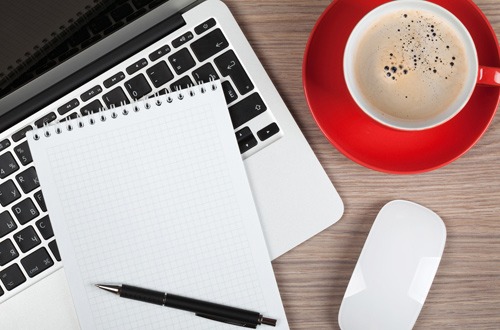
How far does the spiral binding lie from the point of view of this shot? Round it.
Answer:
Around 68 cm.
How far does the coffee lie from the point of view of this shot? Round it.
Answer:
Around 65 cm.
How far does the keyboard key seen at column 234, row 71 lie from the point of view of this shot? Round it.
Answer:
Around 68 cm.
